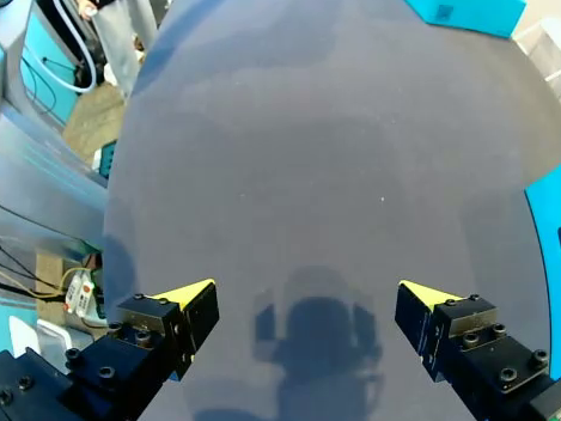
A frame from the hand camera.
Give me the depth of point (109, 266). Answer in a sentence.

From where the picture was taken, point (109, 266) is about 30.5 cm away.

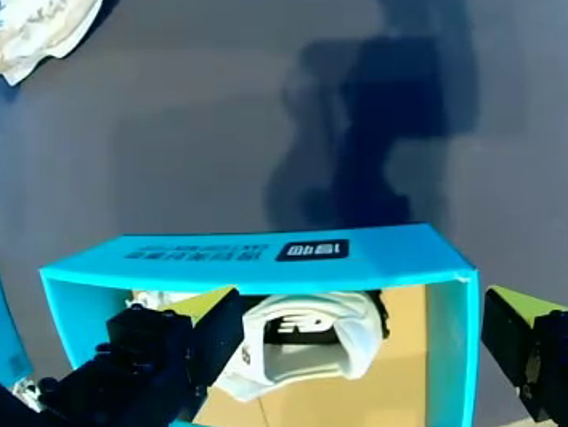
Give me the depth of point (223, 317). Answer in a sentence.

From where the picture was taken, point (223, 317) is about 10.7 cm away.

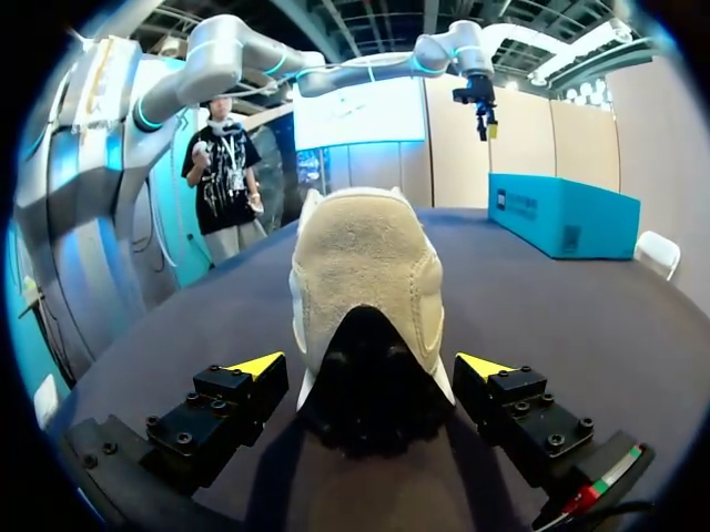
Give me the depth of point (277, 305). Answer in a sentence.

From where the picture was taken, point (277, 305) is about 25.2 cm away.

